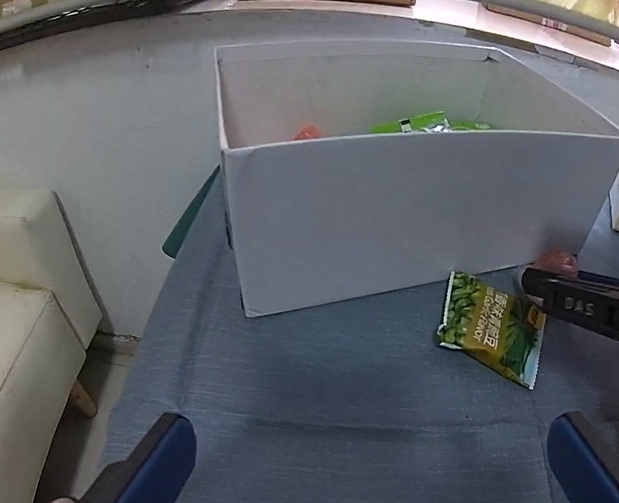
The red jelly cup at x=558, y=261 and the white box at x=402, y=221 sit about 12.6 cm from each other.
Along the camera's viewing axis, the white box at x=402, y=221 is 24.8 cm out.
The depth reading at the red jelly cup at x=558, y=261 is 26.9 cm.
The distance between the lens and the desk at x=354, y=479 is 19.5 cm.
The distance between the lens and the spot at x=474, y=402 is 22.5 cm.
